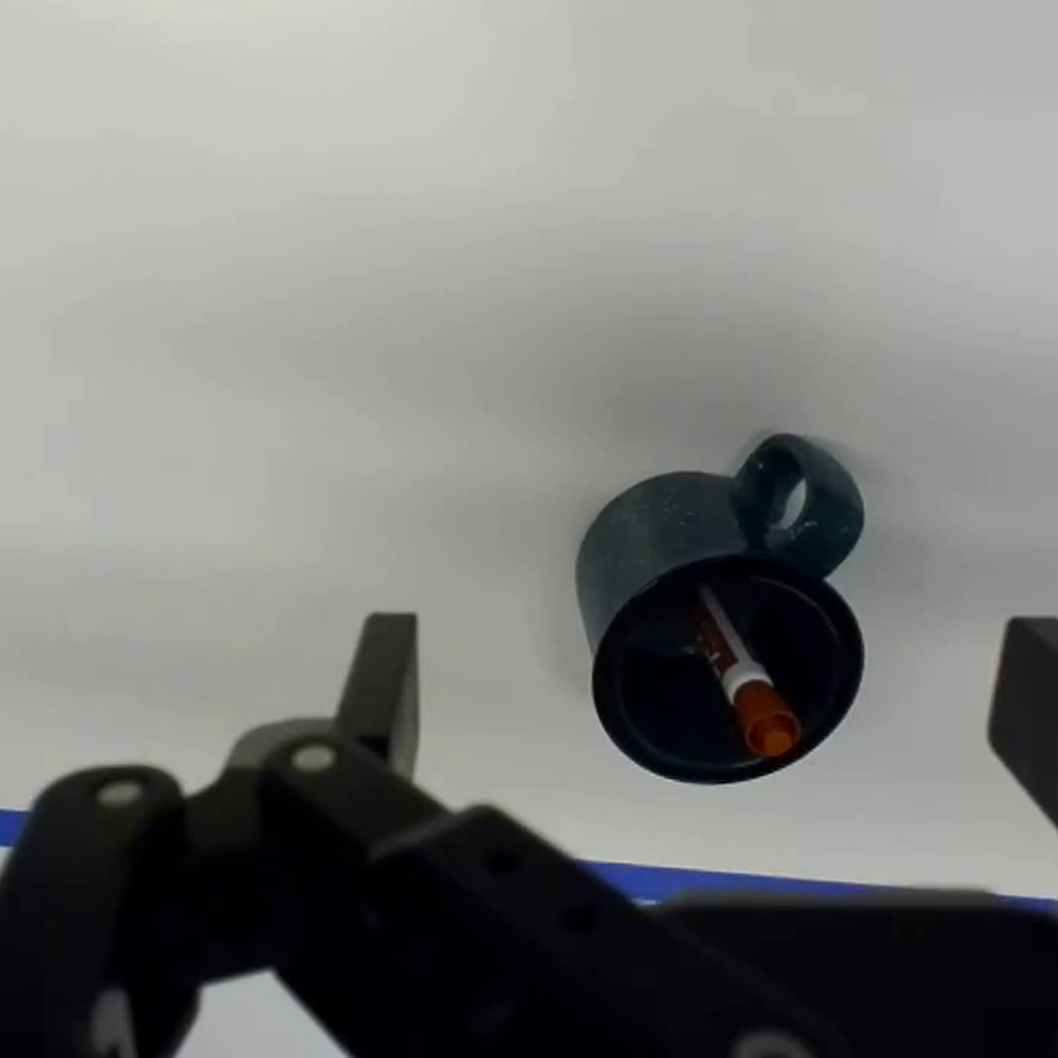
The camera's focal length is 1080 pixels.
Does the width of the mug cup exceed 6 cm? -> Yes.
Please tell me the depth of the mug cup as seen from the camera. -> About 38.8 cm.
